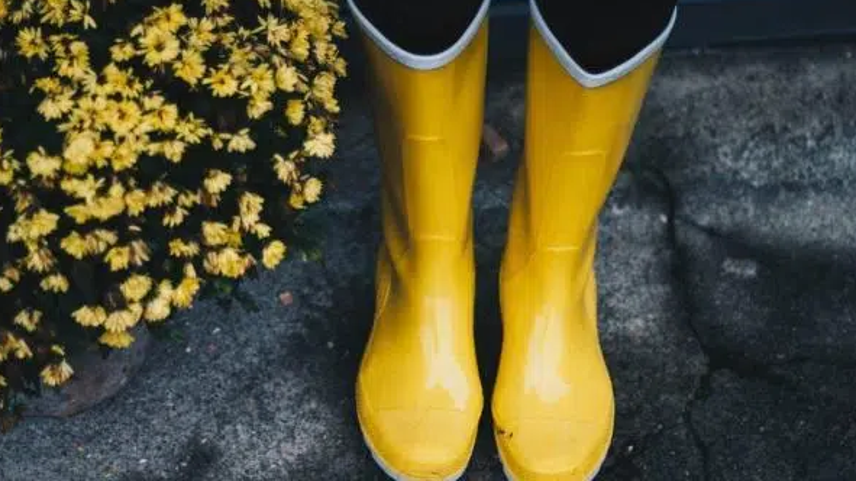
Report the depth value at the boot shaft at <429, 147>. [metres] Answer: 1.49
